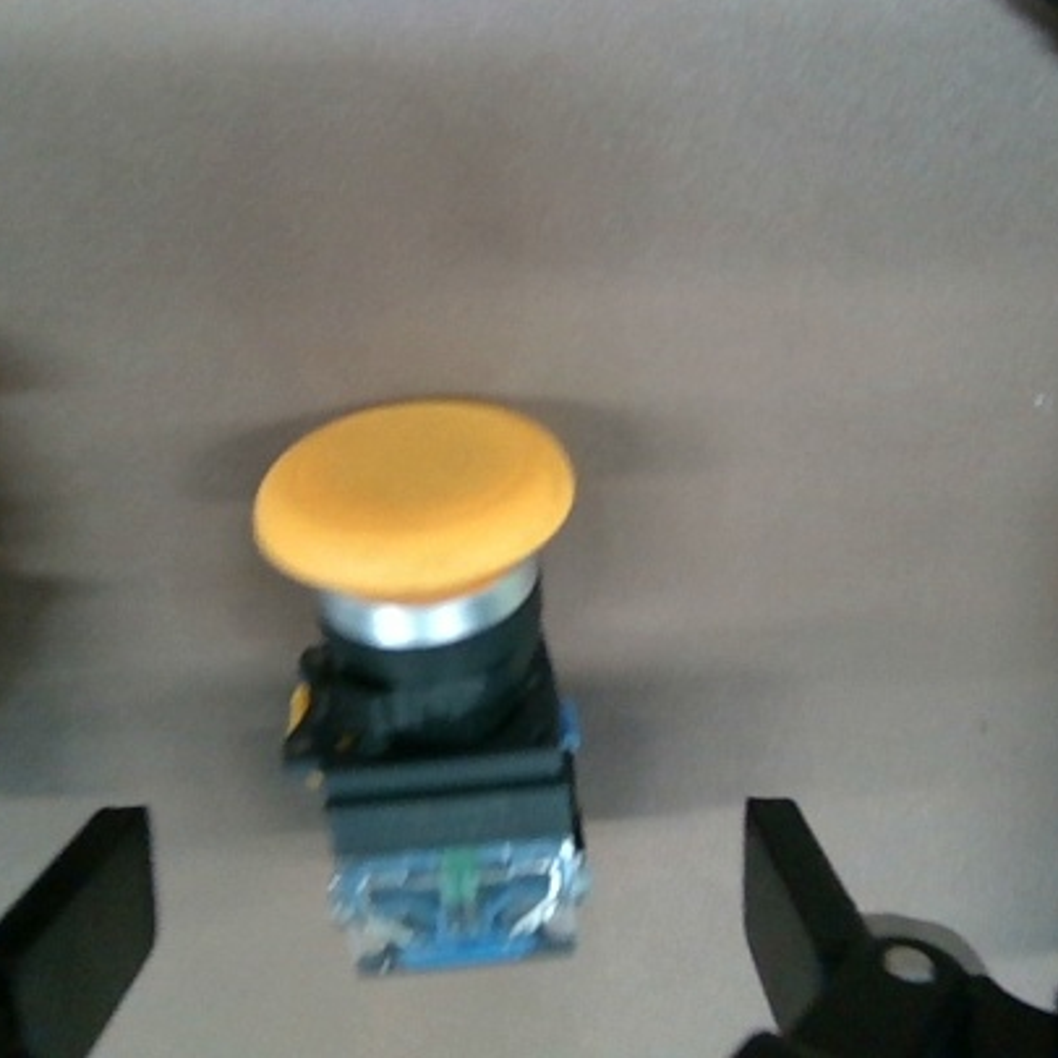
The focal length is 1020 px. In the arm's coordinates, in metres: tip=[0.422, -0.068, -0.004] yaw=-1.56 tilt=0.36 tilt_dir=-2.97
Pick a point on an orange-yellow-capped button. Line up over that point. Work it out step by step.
Orange-yellow-capped button: at (414, 502)
Going straight down, the gripper lands at: (454, 825)
Error right in the picture ≈ -0.001 m
Error up in the picture ≈ 0.069 m
Picture right, in the arm's axes = (cos(yaw), sin(yaw)) = (cos(-1.56), sin(-1.56)) = (0.011, -1.000)
Picture up, in the arm's axes = (-sin(yaw), cos(yaw)) = (1.000, 0.011)
Move = error right · picture right + error up · picture up = -0.001 · (0.011, -1.000) + 0.069 · (1.000, 0.011) = (0.069, 0.002) m
Target = tip + move = (0.422, -0.068) + (0.069, 0.002) = (0.491, -0.066) m
Length of the move = √(0.069² + 0.002²) = 0.069 m
Lined up already (within 0.02 m)? 0.069 ≥ 0.02, so no
